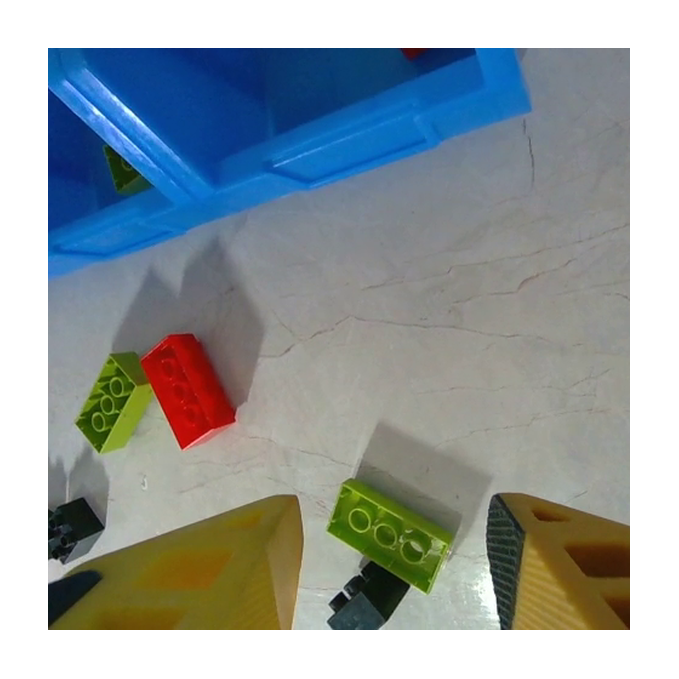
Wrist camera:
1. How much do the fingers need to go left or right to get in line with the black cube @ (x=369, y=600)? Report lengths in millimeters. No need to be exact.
11 to the left
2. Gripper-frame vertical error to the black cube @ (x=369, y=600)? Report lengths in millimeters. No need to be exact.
145 down
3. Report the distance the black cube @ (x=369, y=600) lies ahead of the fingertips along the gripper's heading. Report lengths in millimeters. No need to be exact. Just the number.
85
